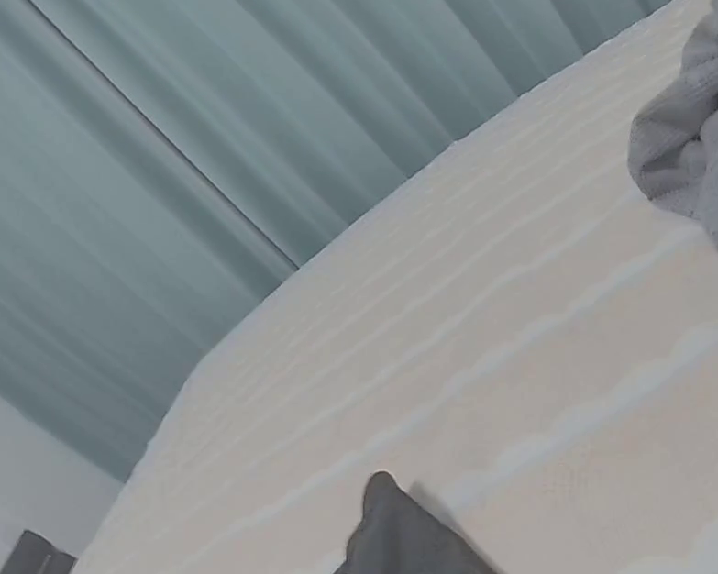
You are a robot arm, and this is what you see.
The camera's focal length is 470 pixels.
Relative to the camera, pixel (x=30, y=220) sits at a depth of 1.640 metres.
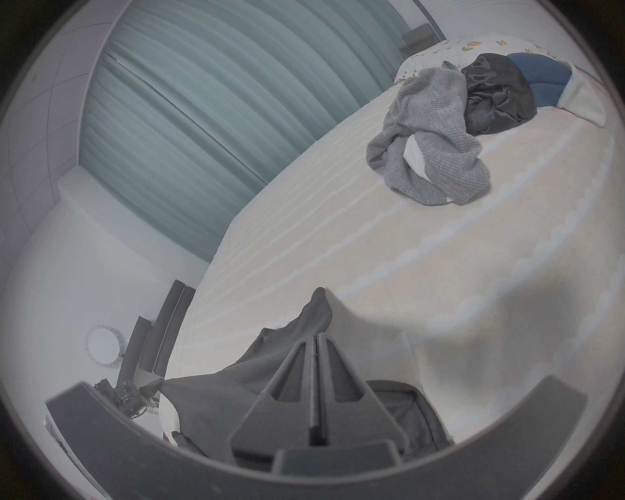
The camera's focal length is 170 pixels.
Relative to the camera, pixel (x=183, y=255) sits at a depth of 2.155 metres.
